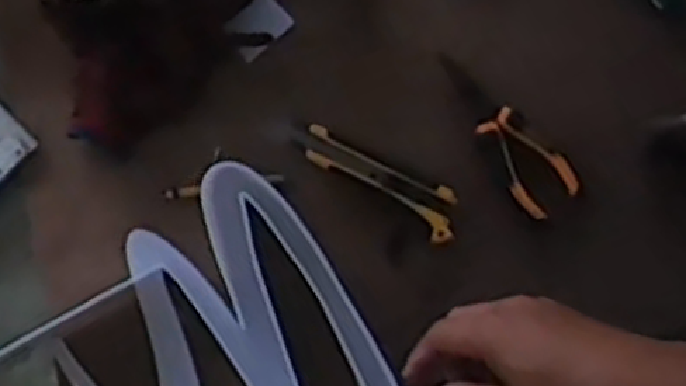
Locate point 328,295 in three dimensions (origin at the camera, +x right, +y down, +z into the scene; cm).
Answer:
(-1.1, 7.5, 79.9)

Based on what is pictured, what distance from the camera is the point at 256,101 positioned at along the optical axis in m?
0.831

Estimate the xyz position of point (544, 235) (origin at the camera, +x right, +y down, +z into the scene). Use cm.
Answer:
(15.5, 3.2, 84.4)

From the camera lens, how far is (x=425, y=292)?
83.7cm

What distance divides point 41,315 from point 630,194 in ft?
1.512

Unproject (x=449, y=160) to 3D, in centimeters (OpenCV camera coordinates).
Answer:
(8.2, -2.5, 84.3)

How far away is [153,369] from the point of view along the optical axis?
2.666ft

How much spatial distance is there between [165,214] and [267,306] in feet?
0.349

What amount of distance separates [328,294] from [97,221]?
18.5cm

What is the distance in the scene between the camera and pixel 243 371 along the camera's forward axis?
2.606 ft

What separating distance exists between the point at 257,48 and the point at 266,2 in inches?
1.54

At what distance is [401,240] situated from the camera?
83.8 cm

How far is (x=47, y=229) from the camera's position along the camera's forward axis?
2.701 ft

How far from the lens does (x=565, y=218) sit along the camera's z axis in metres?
0.845

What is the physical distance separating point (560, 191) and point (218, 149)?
0.265 m

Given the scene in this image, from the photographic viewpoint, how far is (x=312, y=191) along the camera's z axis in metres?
0.835

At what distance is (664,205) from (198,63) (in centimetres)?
37.5

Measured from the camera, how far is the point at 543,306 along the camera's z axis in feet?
2.120
